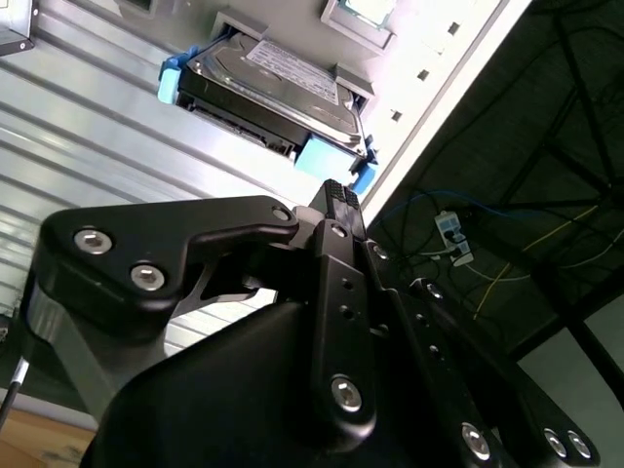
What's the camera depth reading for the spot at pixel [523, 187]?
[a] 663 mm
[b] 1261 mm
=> [b]
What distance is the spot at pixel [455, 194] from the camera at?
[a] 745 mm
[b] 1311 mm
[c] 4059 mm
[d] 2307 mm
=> [b]
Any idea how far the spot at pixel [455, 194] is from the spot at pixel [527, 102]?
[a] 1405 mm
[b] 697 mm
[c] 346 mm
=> [c]
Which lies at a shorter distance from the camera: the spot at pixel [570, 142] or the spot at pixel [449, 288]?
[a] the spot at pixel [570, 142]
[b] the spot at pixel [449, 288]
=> [a]
